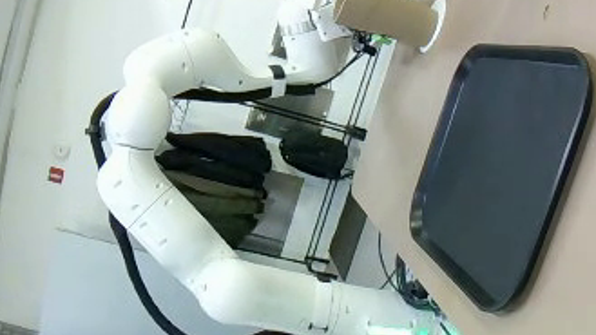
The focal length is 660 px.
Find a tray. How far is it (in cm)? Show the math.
Pixel: (502, 172)
Opposite edges: (459, 287), (539, 46)
Size in the image = √((539 - 459)² + (287 - 46)²) = 254 px
Actual size ≈ 26.5 cm
Distance = focal length × actual size / size in the image = 660 × 26.5 / 254 = 68.9 cm
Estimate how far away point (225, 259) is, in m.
1.04
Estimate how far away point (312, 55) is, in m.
1.21
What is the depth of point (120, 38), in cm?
388.9
